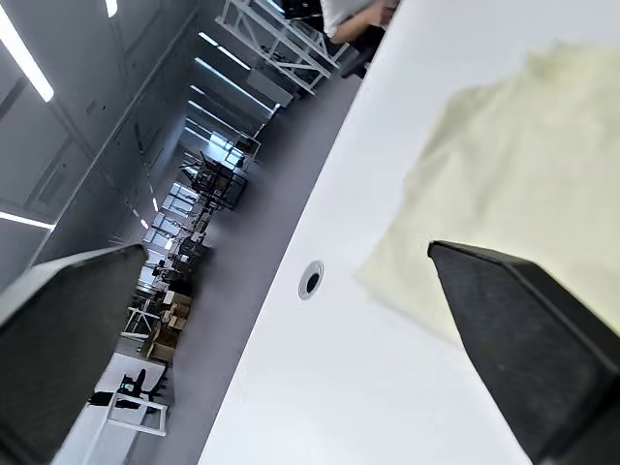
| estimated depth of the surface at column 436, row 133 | 36.9 cm |
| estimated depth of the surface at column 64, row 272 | 6.1 cm |
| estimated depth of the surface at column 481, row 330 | 7.0 cm |
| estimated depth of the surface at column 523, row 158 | 23.5 cm |
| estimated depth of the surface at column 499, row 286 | 6.3 cm |
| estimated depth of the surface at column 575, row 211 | 17.8 cm |
